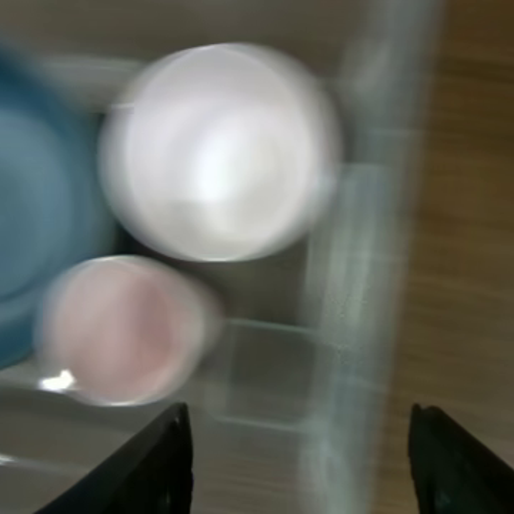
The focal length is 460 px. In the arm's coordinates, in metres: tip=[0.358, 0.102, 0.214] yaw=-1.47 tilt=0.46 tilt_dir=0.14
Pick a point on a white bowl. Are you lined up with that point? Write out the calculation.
White bowl: at (220, 137)
Where the gripper would land: (320, 316)
Gap right in the picture ≈ -0.063 m
Gap up in the picture ≈ 0.114 m
Picture right, in the arm's axes = (cos(yaw), sin(yaw)) = (cos(-1.47), sin(-1.47)) = (0.101, -0.995)
Picture up, in the arm's axes = (-sin(yaw), cos(yaw)) = (0.995, 0.101)
Move = gap right × picture right + gap up × picture up = -0.063 × (0.101, -0.995) + 0.114 × (0.995, 0.101) = (0.107, 0.074) m
New position = tip + move = (0.358, 0.102) + (0.107, 0.074) = (0.465, 0.176) m
Length of the move = √(0.107² + 0.074²) = 0.130 m
Lined up (within 0.02 m)? 0.130 ≥ 0.02, so no
